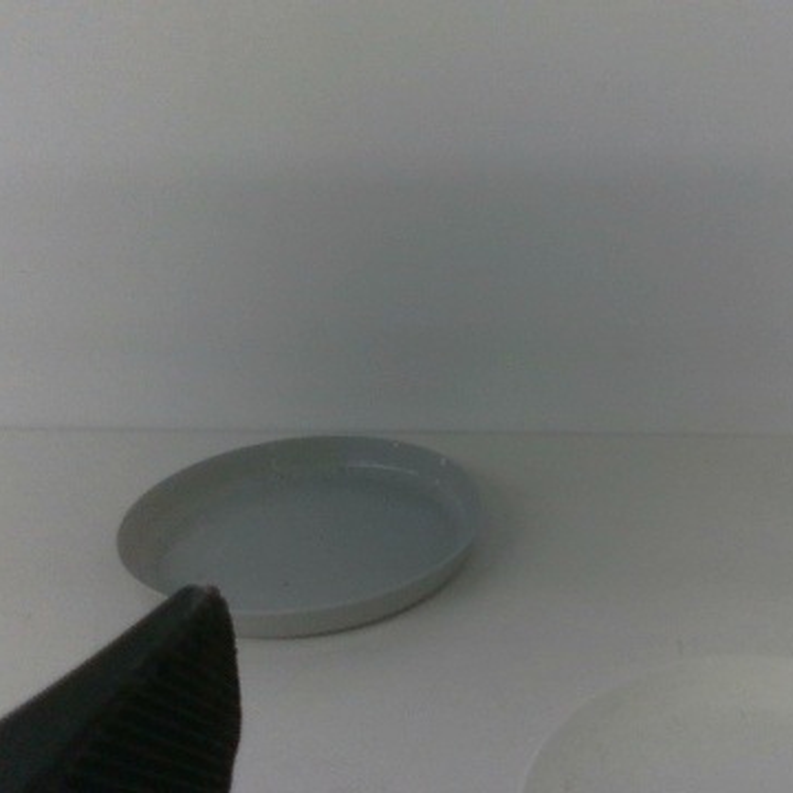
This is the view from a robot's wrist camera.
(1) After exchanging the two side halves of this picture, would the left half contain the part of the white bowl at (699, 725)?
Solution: Yes.
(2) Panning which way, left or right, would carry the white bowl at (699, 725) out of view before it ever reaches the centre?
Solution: Left.
